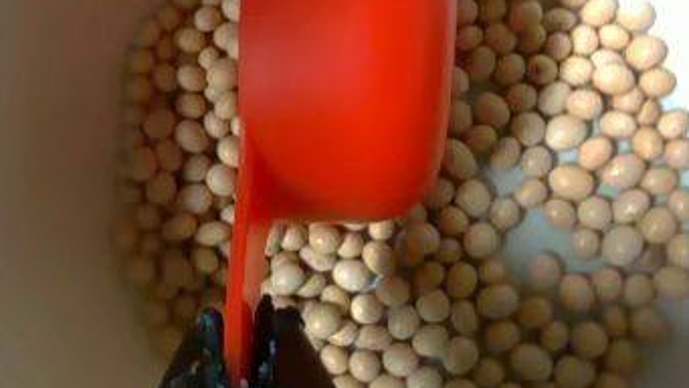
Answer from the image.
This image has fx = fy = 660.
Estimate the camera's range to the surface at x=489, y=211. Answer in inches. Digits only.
6.2

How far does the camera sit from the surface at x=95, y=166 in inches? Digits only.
5.4

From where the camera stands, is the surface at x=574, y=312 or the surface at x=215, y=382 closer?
surface at x=215, y=382

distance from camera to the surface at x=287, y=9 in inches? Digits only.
3.9

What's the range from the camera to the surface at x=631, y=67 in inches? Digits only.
6.1

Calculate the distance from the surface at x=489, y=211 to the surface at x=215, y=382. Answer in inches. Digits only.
3.7

